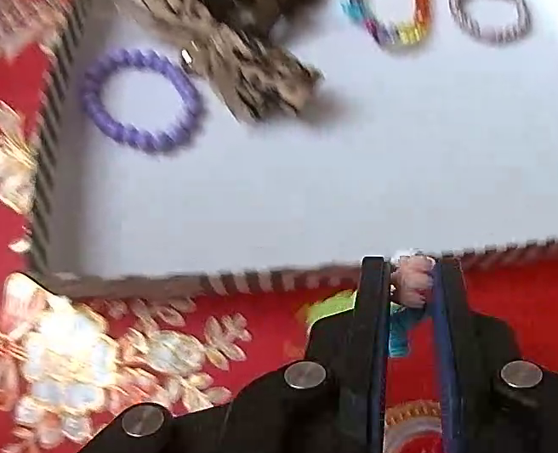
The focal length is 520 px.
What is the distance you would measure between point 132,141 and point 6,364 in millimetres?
135

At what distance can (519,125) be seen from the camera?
280 mm

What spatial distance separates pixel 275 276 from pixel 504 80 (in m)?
0.193

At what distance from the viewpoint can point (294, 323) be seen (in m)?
0.243

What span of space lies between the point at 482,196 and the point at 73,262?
0.214 meters

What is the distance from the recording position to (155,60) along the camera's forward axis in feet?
0.943

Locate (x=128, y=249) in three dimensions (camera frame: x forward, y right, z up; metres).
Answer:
(0.254, -0.076, -0.013)

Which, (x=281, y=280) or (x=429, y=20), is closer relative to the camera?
(x=281, y=280)

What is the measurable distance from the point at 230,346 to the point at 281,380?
157mm

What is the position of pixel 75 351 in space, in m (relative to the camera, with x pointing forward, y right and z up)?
(0.238, -0.101, -0.062)

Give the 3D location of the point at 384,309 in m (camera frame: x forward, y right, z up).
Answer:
(0.105, 0.021, -0.017)

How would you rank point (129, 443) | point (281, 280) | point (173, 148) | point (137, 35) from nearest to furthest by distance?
point (129, 443), point (281, 280), point (173, 148), point (137, 35)

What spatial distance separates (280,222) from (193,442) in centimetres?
18.4

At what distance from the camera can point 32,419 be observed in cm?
22.5

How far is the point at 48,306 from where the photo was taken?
245mm

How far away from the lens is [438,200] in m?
0.263

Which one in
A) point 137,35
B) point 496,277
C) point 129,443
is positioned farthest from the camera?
point 137,35

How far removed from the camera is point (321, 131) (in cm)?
27.8

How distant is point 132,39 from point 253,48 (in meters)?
0.088

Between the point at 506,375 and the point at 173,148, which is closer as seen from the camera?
the point at 506,375

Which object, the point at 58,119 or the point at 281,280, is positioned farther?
the point at 58,119

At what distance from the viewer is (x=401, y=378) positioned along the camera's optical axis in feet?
0.761

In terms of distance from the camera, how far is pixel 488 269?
0.249 m
